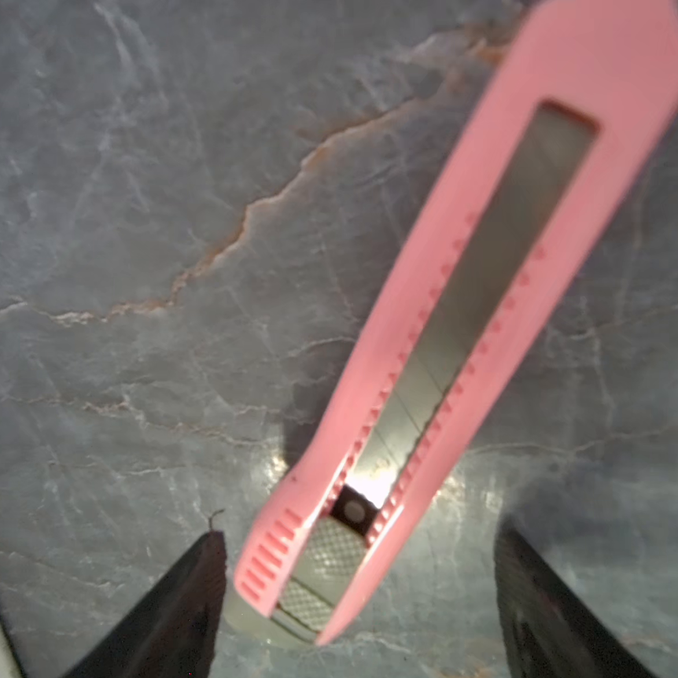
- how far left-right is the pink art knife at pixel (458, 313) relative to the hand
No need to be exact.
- right 2 centimetres
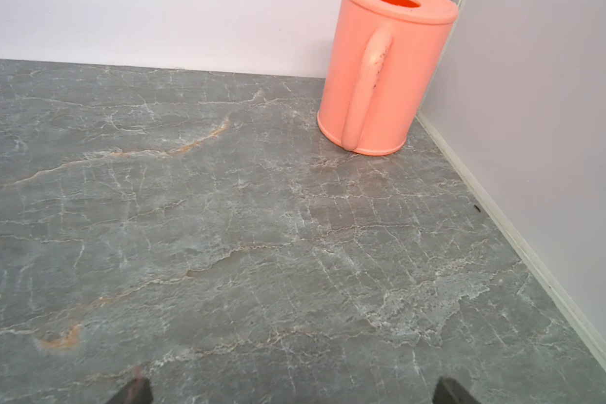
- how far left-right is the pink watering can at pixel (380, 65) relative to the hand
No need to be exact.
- right 7 centimetres
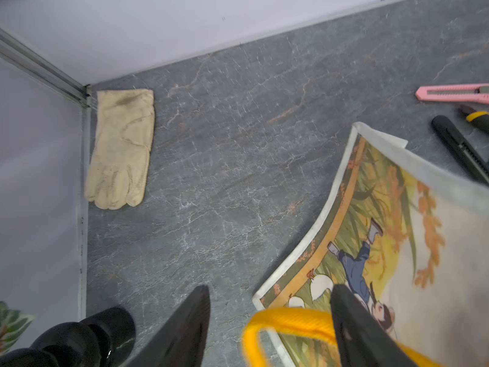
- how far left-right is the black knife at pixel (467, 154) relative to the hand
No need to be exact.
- right 34 centimetres
